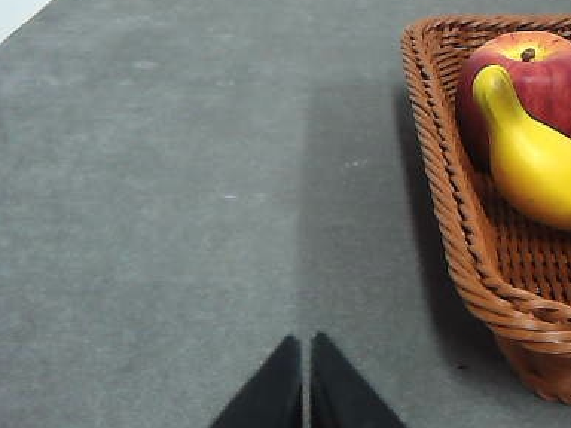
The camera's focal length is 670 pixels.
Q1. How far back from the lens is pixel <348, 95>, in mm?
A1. 481

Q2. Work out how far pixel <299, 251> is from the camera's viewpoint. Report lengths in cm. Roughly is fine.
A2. 33

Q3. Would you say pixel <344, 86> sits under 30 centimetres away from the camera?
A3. no

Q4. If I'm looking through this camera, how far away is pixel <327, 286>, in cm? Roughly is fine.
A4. 31

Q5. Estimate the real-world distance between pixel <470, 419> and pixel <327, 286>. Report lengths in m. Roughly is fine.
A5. 0.09

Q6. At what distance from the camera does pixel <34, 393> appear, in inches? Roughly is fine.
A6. 10

